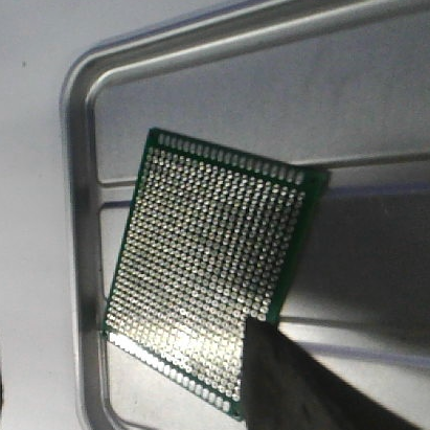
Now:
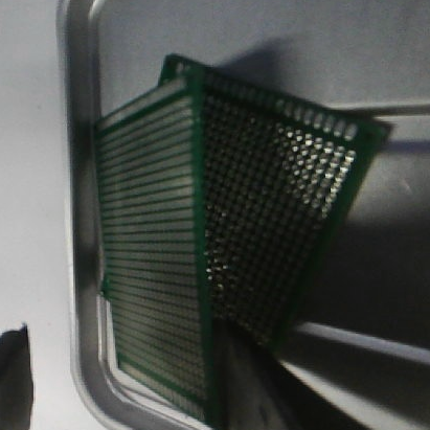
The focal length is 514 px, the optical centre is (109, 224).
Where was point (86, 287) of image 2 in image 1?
[87, 331]
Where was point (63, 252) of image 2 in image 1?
[63, 303]
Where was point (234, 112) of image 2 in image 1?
[212, 171]
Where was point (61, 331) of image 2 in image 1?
[62, 377]
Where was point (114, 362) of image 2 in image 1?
[116, 399]
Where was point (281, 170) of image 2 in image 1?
[249, 211]
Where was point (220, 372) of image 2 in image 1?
on the gripper
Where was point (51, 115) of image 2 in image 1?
[51, 182]
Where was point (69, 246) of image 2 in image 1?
[73, 293]
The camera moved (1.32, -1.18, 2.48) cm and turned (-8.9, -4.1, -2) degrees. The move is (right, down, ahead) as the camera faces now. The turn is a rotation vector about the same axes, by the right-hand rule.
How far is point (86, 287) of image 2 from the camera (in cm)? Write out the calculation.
In image 1: (87, 331)
Lens distortion: small
Corrected for the turn = (87, 331) rotated by (8.9, 4.1, 2) degrees = (122, 249)
Disparity in y = 249 - 287 = -38 px
Pixels from centre = 249 - 224 = 25 px
Depth = (focal length * move down - pixels from centre * move ahead) / disparity = (514 * (-1.18) - 25 * 2.48) / (-38) = (-606.52 - 62) / (-38) = -668.52 / (-38) = 17.6 cm
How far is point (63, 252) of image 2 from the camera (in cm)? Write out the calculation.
In image 1: (63, 303)
Lens distortion: small
Corrected for the turn = (63, 303) rotated by (8.9, 4.1, 2) degrees = (99, 221)
Disparity in x = 99 - 63 = 36 px
Pixels from centre = 99 - 109 = -10 px
Depth = (focal length * move right - pixels from centre * move ahead) / disparity = (514 * 1.32 - (-10) * 2.48) / 36 = (678.48 - (-24.8)) / 36 = 703.28 / 36 = 19.5 cm
